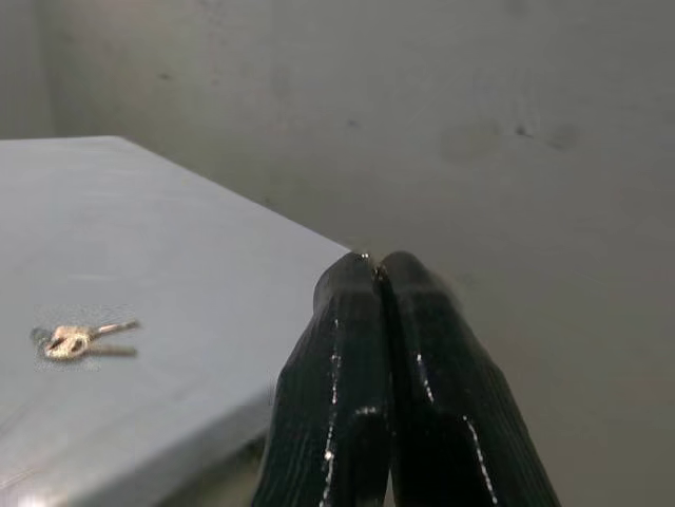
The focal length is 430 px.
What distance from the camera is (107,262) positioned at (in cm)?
41.0

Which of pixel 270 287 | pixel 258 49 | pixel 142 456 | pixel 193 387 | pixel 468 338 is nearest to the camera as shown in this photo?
pixel 468 338

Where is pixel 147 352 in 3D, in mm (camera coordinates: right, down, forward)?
(-137, 74, 303)

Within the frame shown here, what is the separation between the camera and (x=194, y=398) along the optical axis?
270mm

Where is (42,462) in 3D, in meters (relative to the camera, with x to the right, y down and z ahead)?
(-0.155, 0.112, 0.223)

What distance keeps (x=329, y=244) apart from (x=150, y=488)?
1.070ft

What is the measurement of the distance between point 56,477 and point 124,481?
0.03 meters

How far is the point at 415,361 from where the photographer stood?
63 mm

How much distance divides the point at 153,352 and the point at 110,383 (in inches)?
1.40

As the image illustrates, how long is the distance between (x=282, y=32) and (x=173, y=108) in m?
0.33

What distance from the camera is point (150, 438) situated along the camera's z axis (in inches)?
9.49

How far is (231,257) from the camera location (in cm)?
44.9

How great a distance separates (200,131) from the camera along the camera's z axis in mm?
920

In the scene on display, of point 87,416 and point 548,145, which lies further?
point 548,145

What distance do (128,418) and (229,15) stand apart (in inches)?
31.32

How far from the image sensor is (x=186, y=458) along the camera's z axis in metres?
0.24

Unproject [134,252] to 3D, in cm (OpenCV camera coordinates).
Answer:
(-20.7, 0.5, 43.2)

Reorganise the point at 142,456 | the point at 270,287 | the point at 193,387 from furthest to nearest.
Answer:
the point at 270,287 > the point at 193,387 > the point at 142,456

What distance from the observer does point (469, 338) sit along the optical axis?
0.219ft

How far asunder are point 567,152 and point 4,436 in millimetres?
520

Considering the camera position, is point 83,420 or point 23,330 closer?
point 83,420

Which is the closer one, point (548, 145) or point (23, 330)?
point (23, 330)

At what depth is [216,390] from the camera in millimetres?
278
